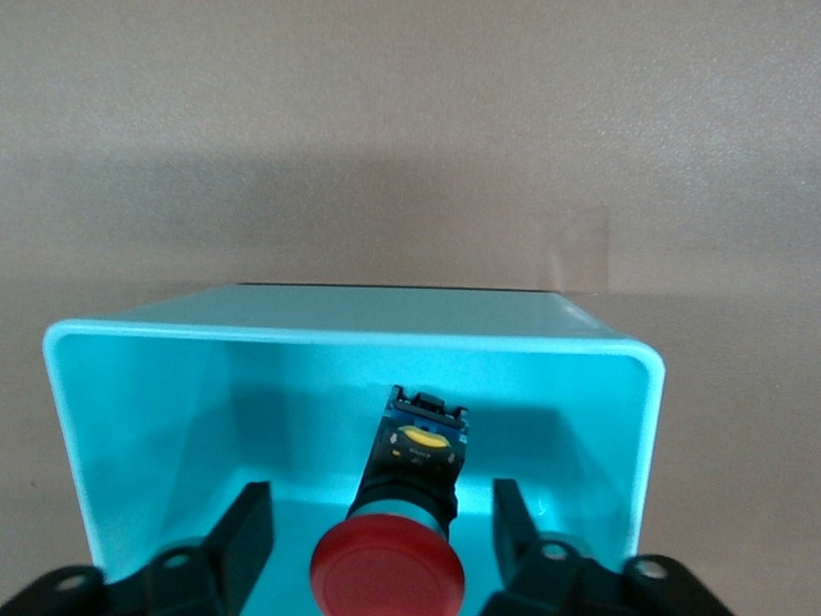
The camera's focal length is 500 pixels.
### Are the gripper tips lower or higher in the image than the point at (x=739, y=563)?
higher

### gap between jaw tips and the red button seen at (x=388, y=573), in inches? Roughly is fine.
roughly 2 inches

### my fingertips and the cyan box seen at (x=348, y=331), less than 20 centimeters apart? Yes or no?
yes

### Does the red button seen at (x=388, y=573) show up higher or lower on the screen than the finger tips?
lower

